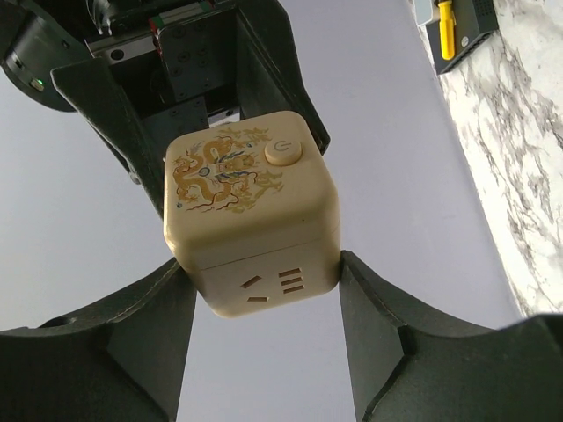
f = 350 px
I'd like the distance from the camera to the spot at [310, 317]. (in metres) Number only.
0.633
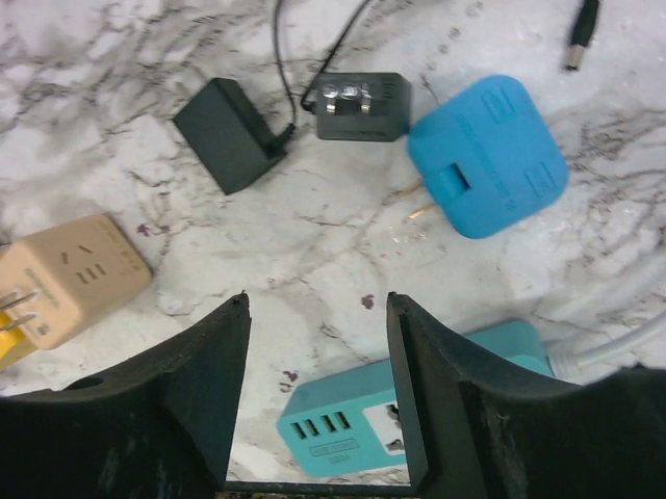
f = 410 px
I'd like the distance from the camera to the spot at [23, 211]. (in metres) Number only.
0.287
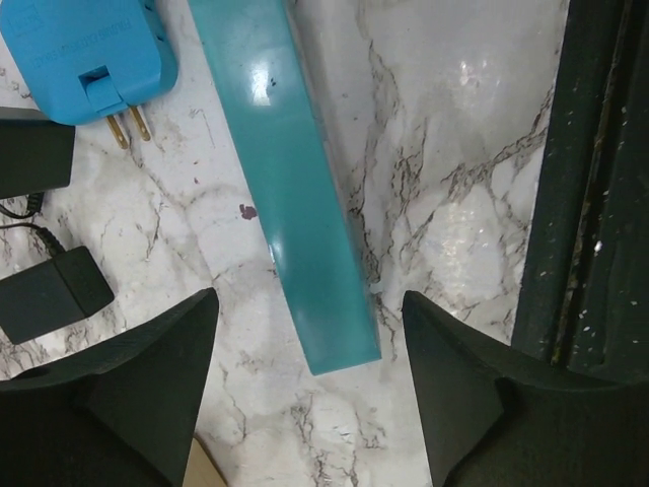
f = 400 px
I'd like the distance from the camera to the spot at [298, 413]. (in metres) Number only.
0.235
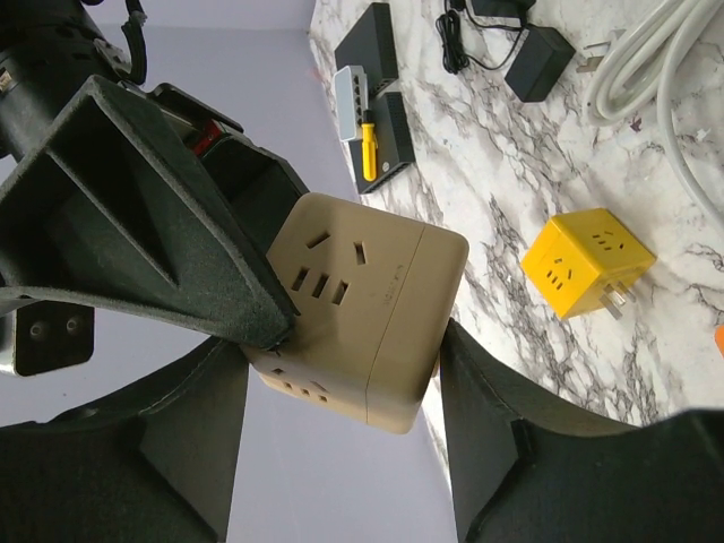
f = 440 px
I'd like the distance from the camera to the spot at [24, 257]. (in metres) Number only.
0.130
